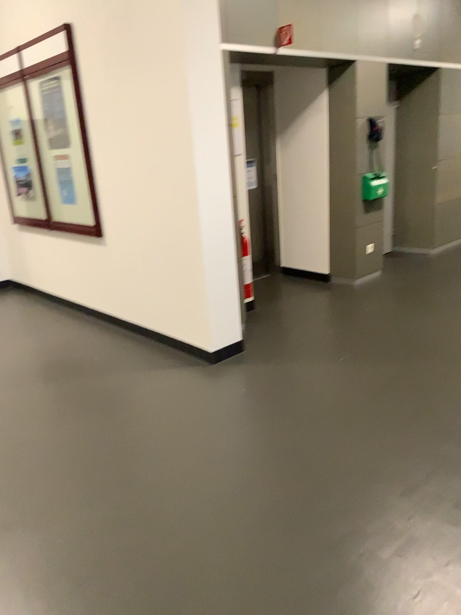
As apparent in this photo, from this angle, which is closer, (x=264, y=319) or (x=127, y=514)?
(x=127, y=514)

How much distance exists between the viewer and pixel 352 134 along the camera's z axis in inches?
192

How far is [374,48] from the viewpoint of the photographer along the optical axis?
4.57 meters

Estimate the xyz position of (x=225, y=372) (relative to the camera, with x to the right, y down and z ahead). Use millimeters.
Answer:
(-26, 488, 3490)

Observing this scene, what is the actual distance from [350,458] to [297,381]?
34.8 inches

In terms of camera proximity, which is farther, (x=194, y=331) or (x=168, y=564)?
(x=194, y=331)

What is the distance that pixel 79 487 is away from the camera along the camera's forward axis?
2383 millimetres

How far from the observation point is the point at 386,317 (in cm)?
434

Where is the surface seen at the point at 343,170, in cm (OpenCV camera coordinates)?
(109, -124, 489)

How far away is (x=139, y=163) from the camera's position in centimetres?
355

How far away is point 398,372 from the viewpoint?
10.9 feet

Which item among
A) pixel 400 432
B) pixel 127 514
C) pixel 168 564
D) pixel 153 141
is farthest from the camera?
pixel 153 141

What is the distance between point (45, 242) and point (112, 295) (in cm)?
118

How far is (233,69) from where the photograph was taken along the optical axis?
14.4 ft

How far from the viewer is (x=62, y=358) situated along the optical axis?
3.94 meters

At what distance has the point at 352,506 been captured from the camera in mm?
2121

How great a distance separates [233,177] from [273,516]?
295cm

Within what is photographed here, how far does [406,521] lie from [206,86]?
2.62 m

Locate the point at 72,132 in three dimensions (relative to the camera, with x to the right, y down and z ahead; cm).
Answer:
(-126, -135, 409)

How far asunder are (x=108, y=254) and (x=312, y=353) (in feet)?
6.00

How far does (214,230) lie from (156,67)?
1071 mm

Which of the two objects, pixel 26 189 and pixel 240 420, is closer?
pixel 240 420

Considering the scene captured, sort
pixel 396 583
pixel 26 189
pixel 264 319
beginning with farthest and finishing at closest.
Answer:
pixel 26 189 > pixel 264 319 > pixel 396 583
